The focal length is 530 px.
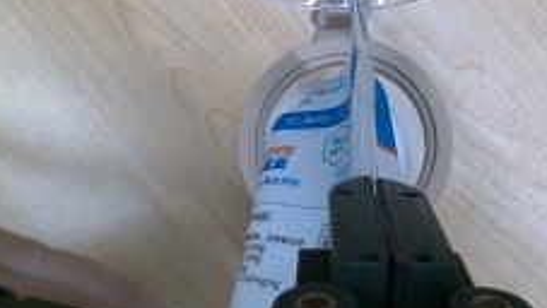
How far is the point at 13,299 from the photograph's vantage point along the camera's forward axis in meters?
0.12

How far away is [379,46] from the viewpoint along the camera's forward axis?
19.5cm

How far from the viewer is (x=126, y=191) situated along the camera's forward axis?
288 mm

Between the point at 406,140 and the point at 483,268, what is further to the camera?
the point at 483,268

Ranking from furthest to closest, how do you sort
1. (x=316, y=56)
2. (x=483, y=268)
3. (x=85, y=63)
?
1. (x=85, y=63)
2. (x=483, y=268)
3. (x=316, y=56)

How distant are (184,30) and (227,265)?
12.9cm

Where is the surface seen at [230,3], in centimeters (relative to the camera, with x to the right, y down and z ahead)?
(-2.2, -8.0, 29.4)

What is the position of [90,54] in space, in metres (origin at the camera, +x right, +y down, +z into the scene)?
(-0.096, -0.052, 0.295)

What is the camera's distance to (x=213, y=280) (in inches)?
11.09

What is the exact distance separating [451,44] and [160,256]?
0.20 meters

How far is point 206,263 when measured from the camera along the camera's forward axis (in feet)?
0.93

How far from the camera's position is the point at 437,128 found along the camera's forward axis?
0.19 m

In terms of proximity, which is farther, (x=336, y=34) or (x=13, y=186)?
(x=13, y=186)

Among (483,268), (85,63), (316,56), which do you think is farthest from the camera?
(85,63)

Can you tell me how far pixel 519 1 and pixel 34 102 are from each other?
0.27 meters

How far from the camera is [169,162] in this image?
28.8 cm

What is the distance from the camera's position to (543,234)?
0.28 m

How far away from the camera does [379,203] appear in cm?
10.9

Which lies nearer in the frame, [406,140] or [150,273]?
[406,140]

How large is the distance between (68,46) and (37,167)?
66 mm

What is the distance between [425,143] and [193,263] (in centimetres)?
14.8

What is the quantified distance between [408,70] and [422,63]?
0.10 meters

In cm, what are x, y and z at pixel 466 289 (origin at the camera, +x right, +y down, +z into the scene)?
(2.9, 2.0, 7.5)
